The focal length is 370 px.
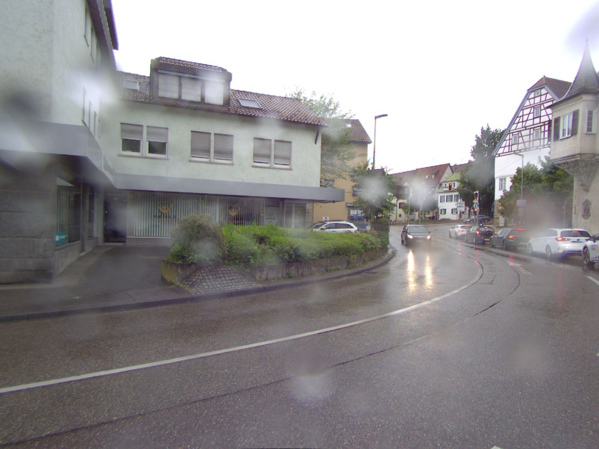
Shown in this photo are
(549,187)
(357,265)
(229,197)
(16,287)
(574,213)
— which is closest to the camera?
(16,287)

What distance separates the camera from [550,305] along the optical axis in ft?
23.8

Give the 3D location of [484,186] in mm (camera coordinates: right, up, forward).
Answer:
(35608, 6932, 72649)

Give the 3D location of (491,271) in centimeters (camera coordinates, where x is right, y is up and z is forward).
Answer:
(629, -150, 1237)

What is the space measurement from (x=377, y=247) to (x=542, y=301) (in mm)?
10046

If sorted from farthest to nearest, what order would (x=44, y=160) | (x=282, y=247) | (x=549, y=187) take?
(x=549, y=187), (x=282, y=247), (x=44, y=160)

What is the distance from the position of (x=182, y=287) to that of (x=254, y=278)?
6.62ft

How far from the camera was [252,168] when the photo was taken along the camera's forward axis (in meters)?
19.6

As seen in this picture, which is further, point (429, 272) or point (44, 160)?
point (429, 272)

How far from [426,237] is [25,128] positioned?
2491cm

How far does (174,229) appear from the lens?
9590 mm

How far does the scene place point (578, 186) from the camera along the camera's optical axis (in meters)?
24.9

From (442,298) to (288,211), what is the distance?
16782 millimetres

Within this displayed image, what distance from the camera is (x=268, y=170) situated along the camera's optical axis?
1995 cm

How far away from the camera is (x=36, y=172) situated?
833 centimetres

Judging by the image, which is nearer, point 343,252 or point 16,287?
point 16,287

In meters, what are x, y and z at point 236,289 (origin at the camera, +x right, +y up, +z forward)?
(-1.54, -1.52, 8.98)

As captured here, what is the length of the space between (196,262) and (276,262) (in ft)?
7.93

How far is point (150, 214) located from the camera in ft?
58.5

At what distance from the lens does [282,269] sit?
10825 mm

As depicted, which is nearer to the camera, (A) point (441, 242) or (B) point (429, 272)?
(B) point (429, 272)

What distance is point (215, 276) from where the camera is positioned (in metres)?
9.21

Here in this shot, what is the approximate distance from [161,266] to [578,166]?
25884 millimetres
